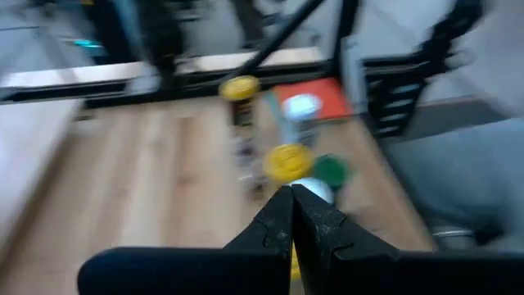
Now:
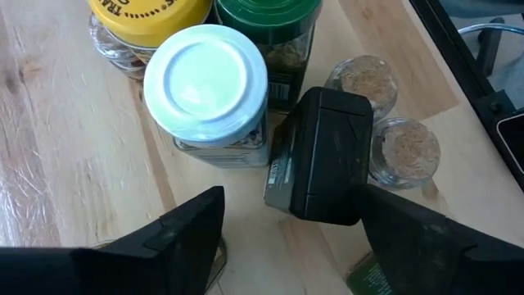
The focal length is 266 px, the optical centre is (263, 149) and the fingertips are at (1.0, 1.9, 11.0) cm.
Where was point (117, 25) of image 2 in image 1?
[277, 171]
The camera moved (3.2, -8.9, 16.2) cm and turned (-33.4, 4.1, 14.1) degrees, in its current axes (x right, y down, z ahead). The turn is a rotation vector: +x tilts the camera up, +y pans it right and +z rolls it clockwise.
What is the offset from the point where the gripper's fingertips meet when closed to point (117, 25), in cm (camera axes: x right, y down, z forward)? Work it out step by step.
Same point in image 1: (277, 171)
Lens distortion: small
Corrected for the turn = (277, 171) rotated by (33.4, -4.1, -14.1) degrees = (242, 3)
Shift in x = 242 - 117 = 125 px
Pixels from centre = 242 - 263 = -21 px
Depth = (focal length × move right - pixels from centre × move ahead) / shift = (266 × 3.2 - (-21) × 16.2) / 125 = (851.2 - (-340.2)) / 125 = 1191.4 / 125 = 9.5 cm
Right of the camera = (x - centre x) × depth / focal length = (117 - 263) × 9.5 / 266 = -5.2 cm
Down from the camera = (y - centre y) × depth / focal length = (25 - 149) × 9.5 / 266 = -4.4 cm
From the fingertips = (right, down, depth) - fingertips = (-5.2, -4.4, 9.5) - (1.0, 1.9, 11.0) = (-6.2, -6.3, -1.5) cm
Between the fingers? no
